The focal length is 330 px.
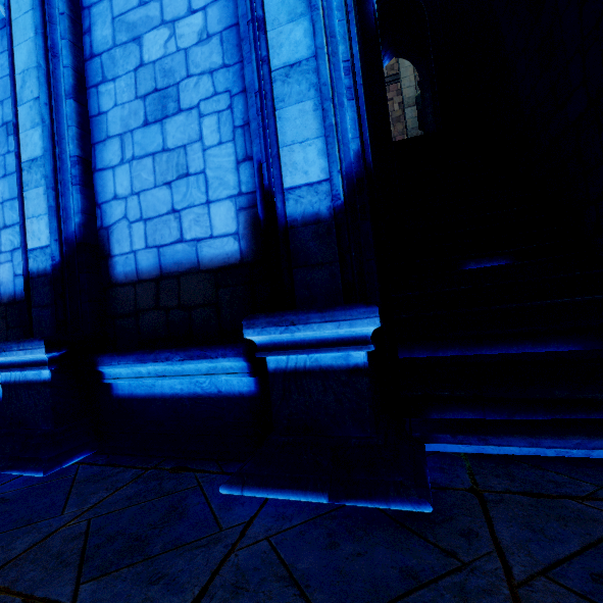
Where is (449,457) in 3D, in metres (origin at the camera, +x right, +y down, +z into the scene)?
(1.10, 1.16, 2.48)

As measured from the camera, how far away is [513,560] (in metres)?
1.50

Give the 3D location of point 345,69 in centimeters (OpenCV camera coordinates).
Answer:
(35, -189, 264)

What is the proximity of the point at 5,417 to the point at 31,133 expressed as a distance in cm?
310

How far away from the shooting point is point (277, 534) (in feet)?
5.93

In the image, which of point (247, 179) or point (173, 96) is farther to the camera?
point (173, 96)

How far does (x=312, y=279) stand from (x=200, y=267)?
4.44ft

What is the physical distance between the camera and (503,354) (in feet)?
10.6

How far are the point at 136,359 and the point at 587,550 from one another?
3.35 metres

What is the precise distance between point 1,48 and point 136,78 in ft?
8.17

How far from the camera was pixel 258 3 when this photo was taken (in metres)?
2.66

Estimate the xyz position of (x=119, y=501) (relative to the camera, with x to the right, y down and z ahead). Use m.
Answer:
(-1.29, 1.41, 2.29)

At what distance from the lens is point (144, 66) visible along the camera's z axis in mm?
3510

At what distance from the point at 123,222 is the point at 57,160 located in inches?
37.7

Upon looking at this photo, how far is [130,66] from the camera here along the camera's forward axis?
3.58 metres

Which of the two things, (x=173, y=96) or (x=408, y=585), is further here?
(x=173, y=96)

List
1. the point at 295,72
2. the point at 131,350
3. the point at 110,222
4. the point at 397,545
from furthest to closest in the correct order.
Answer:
the point at 110,222, the point at 131,350, the point at 295,72, the point at 397,545

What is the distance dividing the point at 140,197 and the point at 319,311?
8.59 ft

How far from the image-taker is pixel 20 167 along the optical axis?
3572mm

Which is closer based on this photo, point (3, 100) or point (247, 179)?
point (247, 179)

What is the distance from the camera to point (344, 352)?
89.6 inches

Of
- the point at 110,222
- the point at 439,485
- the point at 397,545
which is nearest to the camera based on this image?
the point at 397,545

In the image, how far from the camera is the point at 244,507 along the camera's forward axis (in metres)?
2.08
